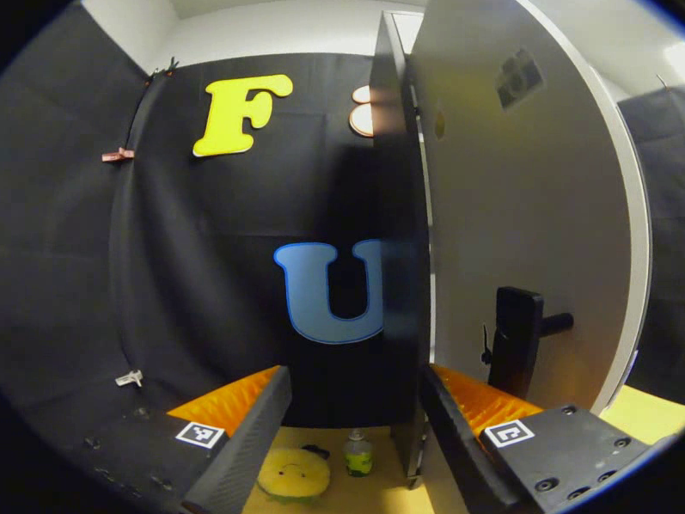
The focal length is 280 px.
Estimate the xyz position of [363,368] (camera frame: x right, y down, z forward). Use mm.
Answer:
(53, 344, 691)

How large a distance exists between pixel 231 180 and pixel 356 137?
36.1 cm

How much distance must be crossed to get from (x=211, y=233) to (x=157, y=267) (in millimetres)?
192

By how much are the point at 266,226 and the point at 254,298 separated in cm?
21.0

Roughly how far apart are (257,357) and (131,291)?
40.3cm

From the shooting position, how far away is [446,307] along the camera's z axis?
323 millimetres

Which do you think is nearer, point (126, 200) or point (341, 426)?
point (126, 200)

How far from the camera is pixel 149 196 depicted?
1.987ft

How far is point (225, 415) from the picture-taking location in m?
0.09

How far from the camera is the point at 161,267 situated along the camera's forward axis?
0.62 meters

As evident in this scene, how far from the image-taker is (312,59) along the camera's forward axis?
0.67 meters

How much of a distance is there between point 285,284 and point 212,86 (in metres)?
0.74

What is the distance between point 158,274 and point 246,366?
0.37m

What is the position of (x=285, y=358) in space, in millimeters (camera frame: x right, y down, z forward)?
(-152, 310, 678)

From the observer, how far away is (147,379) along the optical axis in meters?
0.57

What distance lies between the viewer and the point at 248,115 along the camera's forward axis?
2.171 ft

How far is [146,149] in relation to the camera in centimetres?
59.6

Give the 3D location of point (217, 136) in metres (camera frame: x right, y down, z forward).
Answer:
(-0.361, -0.380, 0.651)

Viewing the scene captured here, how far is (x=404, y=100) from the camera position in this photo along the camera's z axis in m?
0.30

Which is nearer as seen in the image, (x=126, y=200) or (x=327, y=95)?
(x=126, y=200)
